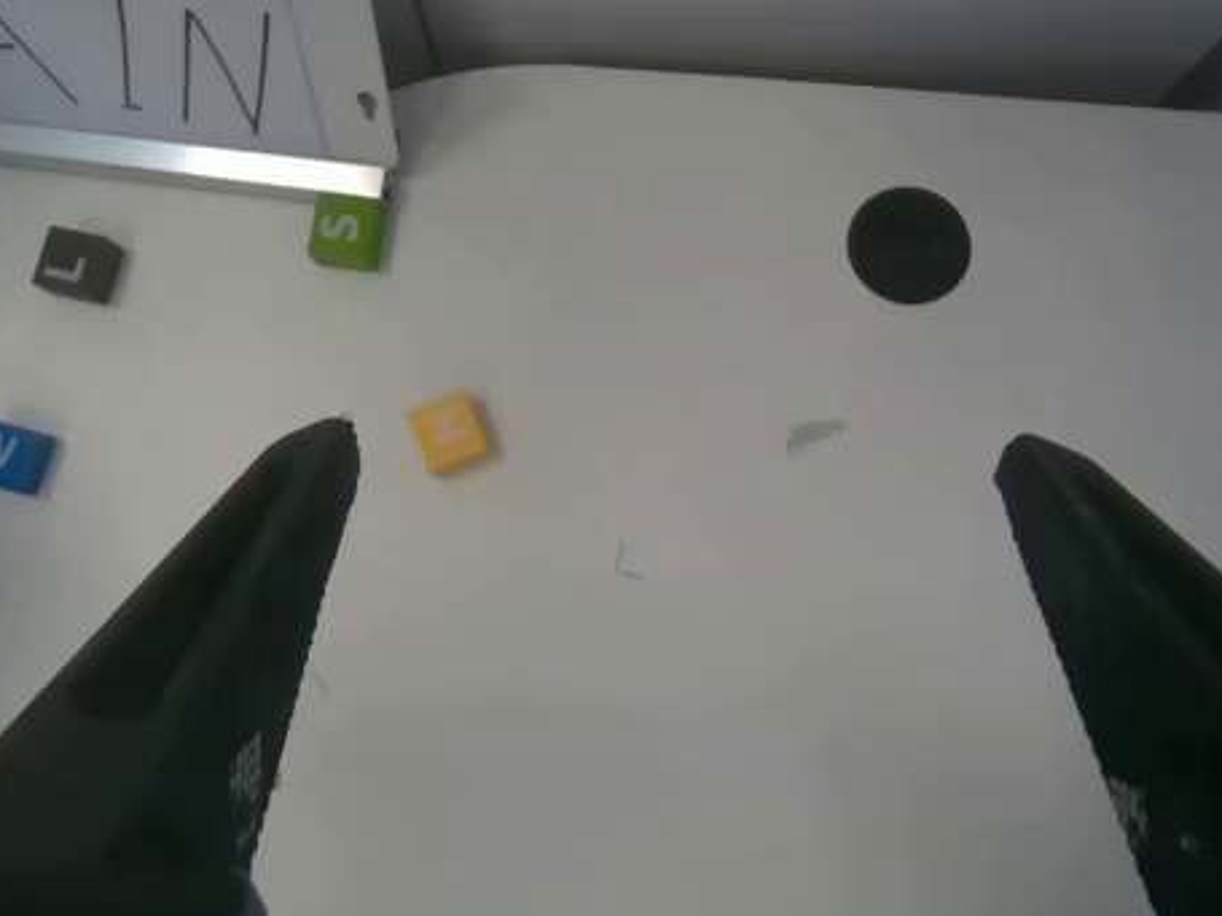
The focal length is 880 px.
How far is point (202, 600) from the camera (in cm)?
9.6
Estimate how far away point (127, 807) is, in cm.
7.3
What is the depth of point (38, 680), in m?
0.395
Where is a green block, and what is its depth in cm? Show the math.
Position in the image: (350, 226)
Edge pixels: (312, 227), (384, 236)
Size in the image = sqrt((384 - 312)**2 + (236 - 227)**2) = 73 px
True size ~ 3.4 cm
Depth = focal length * true size / size in the image = 880 * 3.4 / 73 = 41.0 cm
